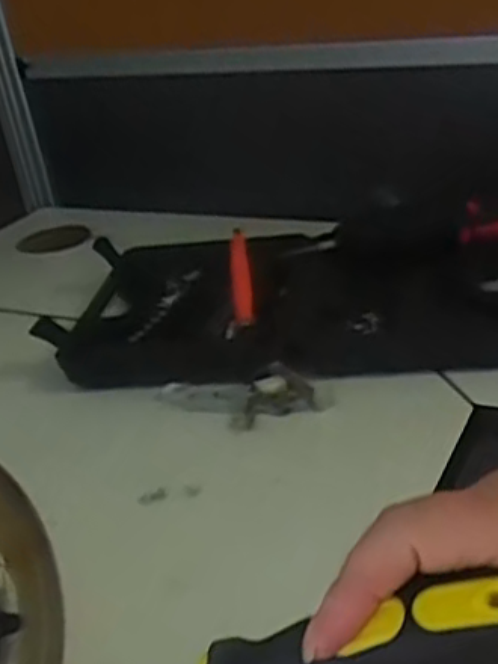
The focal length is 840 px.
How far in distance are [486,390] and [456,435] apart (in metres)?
0.04

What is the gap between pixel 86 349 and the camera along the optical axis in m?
0.62

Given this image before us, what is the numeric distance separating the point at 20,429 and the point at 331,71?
0.43 metres

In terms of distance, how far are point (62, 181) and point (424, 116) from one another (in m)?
0.45

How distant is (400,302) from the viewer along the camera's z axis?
62.2 centimetres

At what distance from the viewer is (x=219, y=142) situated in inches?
35.45

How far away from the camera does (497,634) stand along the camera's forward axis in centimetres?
19.4

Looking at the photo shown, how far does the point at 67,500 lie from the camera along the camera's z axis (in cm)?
50.6

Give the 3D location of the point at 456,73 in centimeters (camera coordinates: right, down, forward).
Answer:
(17.4, -21.6, 72.0)

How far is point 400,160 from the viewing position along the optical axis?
79.4 cm

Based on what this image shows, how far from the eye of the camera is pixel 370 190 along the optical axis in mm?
827

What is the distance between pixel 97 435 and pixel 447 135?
1.377ft

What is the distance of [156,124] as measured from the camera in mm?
929

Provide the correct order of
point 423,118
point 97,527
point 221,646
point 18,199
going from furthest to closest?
point 18,199
point 423,118
point 97,527
point 221,646

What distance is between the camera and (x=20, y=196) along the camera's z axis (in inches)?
40.43

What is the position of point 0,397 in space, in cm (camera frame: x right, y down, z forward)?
(-18.2, 4.9, 62.4)

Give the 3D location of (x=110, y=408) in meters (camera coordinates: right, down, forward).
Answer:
(-0.096, 0.053, 0.586)

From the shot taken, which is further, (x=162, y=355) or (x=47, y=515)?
(x=162, y=355)

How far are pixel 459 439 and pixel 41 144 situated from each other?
0.67 metres

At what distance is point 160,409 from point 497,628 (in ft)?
1.29

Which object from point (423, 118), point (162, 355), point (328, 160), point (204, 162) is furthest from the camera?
point (204, 162)

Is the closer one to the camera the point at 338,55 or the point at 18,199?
the point at 338,55

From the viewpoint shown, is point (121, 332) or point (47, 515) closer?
point (47, 515)
